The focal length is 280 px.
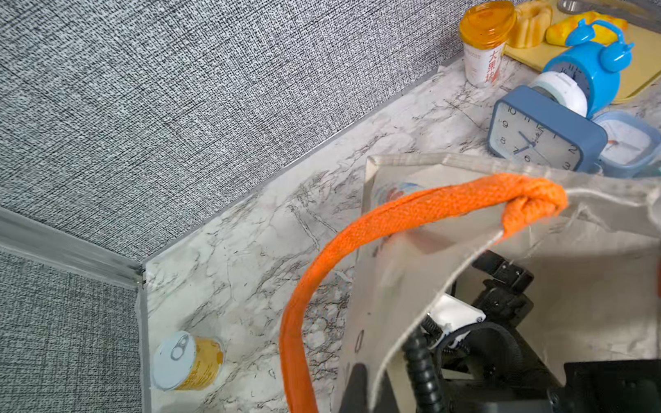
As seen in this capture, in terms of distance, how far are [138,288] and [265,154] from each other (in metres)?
0.391

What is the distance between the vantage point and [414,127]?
0.536 metres

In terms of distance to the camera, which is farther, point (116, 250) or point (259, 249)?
point (116, 250)

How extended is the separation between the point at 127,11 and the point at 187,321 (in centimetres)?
44.6

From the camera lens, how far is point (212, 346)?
1.470ft

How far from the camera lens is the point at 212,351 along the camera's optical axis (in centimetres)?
44.1

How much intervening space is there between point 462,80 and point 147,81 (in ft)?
1.833

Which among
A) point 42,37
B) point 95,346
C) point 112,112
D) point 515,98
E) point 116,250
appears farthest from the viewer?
point 116,250

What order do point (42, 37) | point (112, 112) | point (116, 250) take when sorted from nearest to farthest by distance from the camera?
point (42, 37) < point (112, 112) < point (116, 250)

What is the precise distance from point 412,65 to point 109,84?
547 mm

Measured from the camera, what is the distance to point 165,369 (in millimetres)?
417

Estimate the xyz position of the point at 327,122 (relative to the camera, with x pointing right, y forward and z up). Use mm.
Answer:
(0, 626, 173)

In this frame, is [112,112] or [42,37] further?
[112,112]

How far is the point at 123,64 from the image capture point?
1.449ft

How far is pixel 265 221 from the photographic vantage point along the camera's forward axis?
1.849 feet

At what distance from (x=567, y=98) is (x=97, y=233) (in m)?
0.835

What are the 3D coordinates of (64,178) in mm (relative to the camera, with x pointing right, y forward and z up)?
(-428, 509, 40)

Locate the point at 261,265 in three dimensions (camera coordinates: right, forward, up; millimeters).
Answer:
(-122, 515, -103)

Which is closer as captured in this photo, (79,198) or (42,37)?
(42,37)

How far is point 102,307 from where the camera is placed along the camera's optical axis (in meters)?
0.575

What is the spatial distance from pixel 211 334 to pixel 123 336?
0.218 metres

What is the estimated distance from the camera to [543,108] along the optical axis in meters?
0.341

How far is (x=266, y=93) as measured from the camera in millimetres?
543
